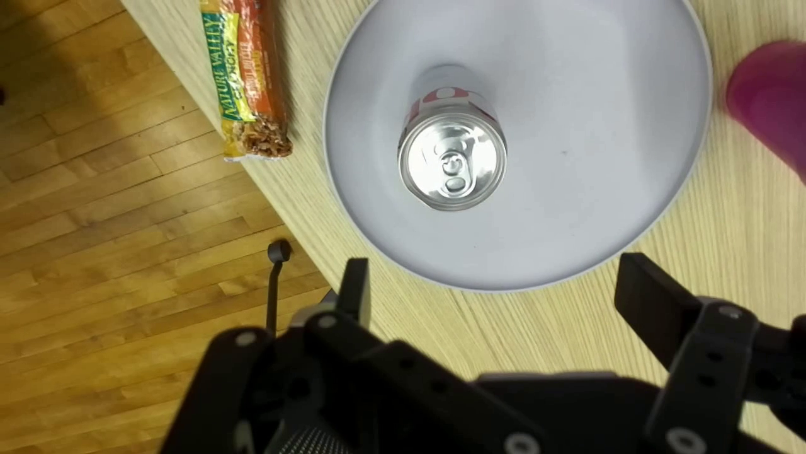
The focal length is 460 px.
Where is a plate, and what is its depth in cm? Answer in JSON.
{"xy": [598, 163], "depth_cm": 33.9}
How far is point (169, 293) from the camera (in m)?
1.44
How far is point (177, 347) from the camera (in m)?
1.57
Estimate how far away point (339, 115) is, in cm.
32.0
